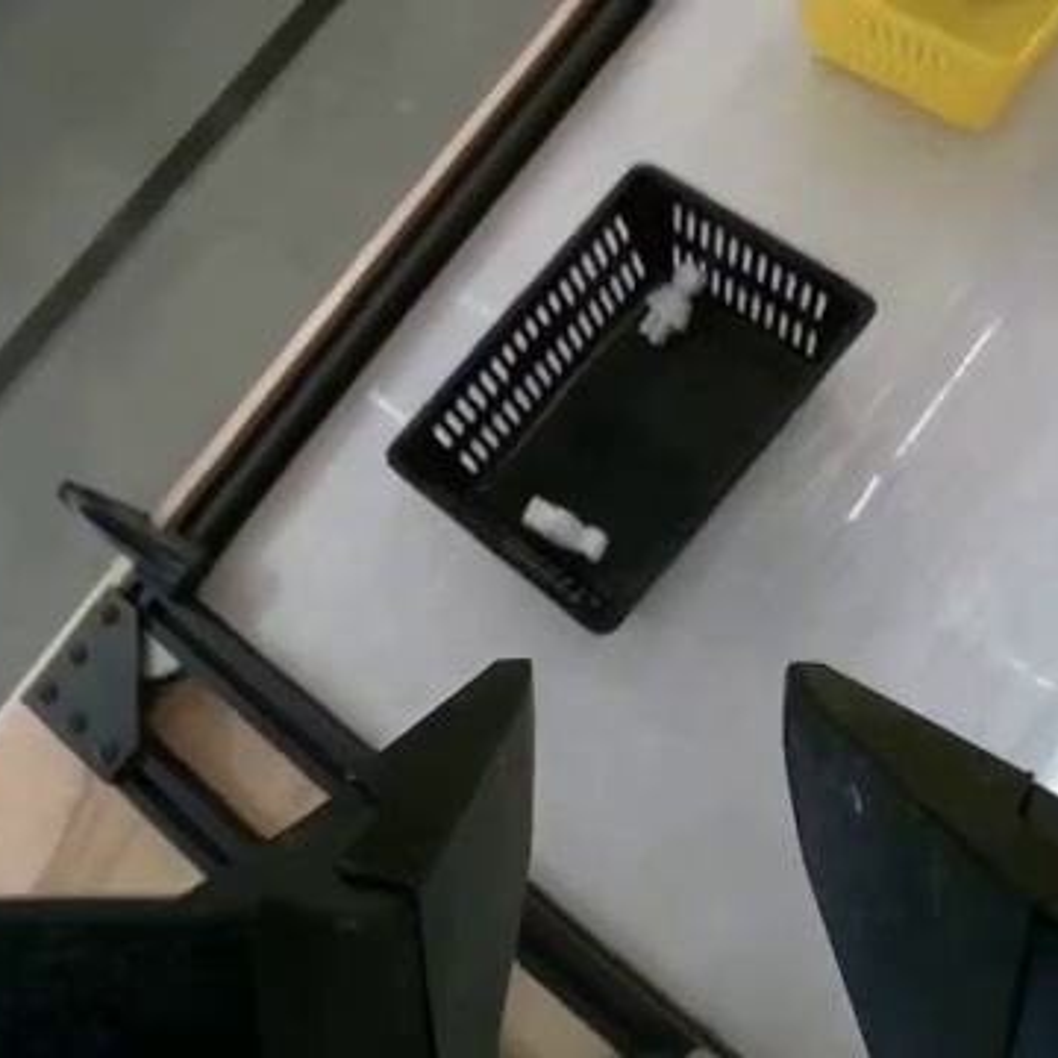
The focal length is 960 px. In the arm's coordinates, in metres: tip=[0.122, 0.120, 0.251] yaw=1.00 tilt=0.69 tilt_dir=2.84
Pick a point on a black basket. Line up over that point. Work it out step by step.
Black basket: at (583, 415)
Where the gripper would land: (757, 805)
Gap right in the picture ≈ -0.062 m
Gap up in the picture ≈ 0.160 m
Picture right, in the arm's axes = (cos(yaw), sin(yaw)) = (cos(1.00), sin(1.00)) = (0.540, 0.841)
Picture up, in the arm's axes = (-sin(yaw), cos(yaw)) = (-0.841, 0.540)
Move = gap right * picture right + gap up * picture up = -0.062 * (0.540, 0.841) + 0.160 * (-0.841, 0.540) = (-0.168, 0.034) m
New position = tip + move = (0.122, 0.120) + (-0.168, 0.034) = (-0.046, 0.154) m
Length of the move = sqrt((-0.168)^2 + 0.034^2) = 0.171 m
Lined up before the move (within 0.02 m)? 0.171 >= 0.02, so no
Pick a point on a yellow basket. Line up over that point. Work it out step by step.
Yellow basket: at (950, 48)
Where the gripper would land: (757, 805)
Gap right in the picture ≈ 0.092 m
Gap up in the picture ≈ 0.274 m
Picture right, in the arm's axes = (cos(yaw), sin(yaw)) = (cos(1.00), sin(1.00)) = (0.540, 0.841)
Picture up, in the arm's axes = (-sin(yaw), cos(yaw)) = (-0.841, 0.540)
Move = gap right * picture right + gap up * picture up = 0.092 * (0.540, 0.841) + 0.274 * (-0.841, 0.540) = (-0.181, 0.225) m
New position = tip + move = (0.122, 0.120) + (-0.181, 0.225) = (-0.059, 0.345) m
Length of the move = sqrt((-0.181)^2 + 0.225^2) = 0.289 m
Lined up before the move (within 0.02 m)? 0.289 >= 0.02, so no
